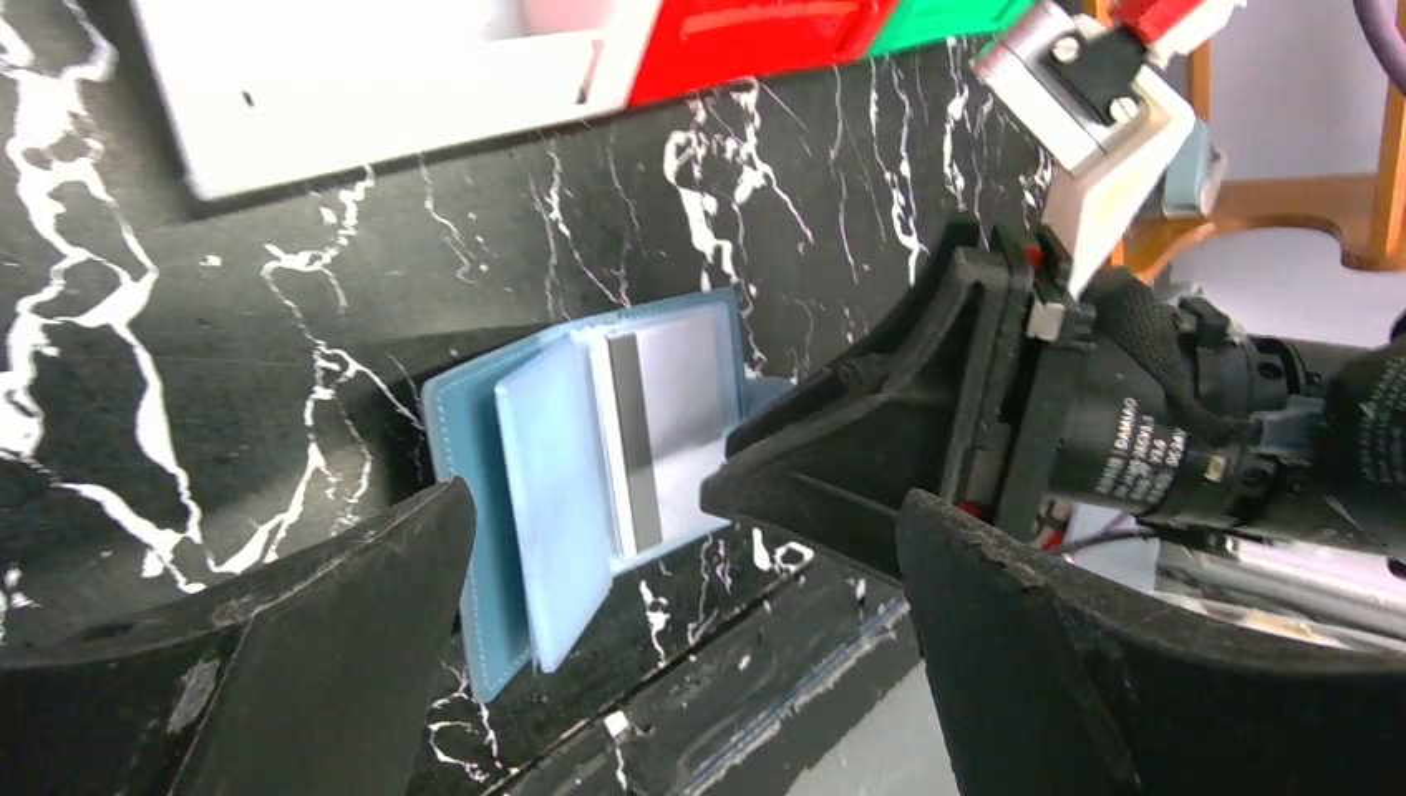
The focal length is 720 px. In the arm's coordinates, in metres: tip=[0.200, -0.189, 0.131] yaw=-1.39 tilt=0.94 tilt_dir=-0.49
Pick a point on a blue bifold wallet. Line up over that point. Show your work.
Blue bifold wallet: pixel (577, 423)
Where the gripper would land: (517, 430)
Offset right in the image ≈ 0.036 m
Offset up in the image ≈ -0.009 m
Image right, in the arm's axes = (cos(yaw), sin(yaw)) = (cos(-1.39), sin(-1.39)) = (0.180, -0.984)
Image up, in the arm's axes = (-sin(yaw), cos(yaw)) = (0.984, 0.180)
Move = offset right * image right + offset up * image up = 0.036 * (0.180, -0.984) + (-0.009) * (0.984, 0.180) = (-0.002, -0.037) m
Target = tip + move = (0.200, -0.189) + (-0.002, -0.037) = (0.198, -0.226) m
Length of the move = sqrt((-0.002)^2 + (-0.037)^2) = 0.037 m
Lined up to begin with (within 0.02 m)? 0.037 >= 0.02, so no
